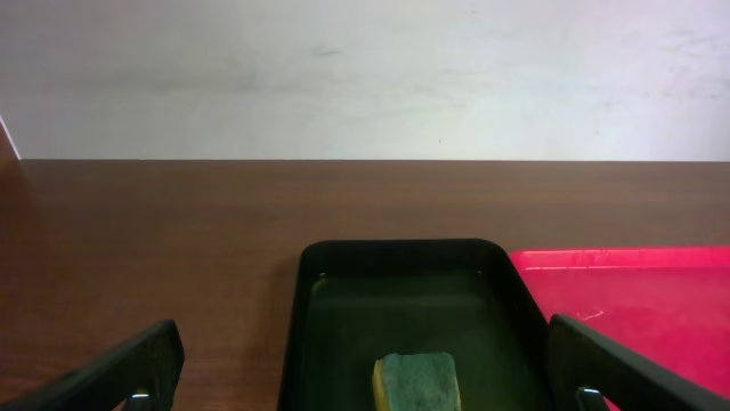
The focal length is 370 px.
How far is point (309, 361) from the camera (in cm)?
27.8
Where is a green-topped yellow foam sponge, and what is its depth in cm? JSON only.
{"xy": [414, 378], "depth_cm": 23.7}
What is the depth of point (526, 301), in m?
0.302
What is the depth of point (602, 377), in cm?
7.2
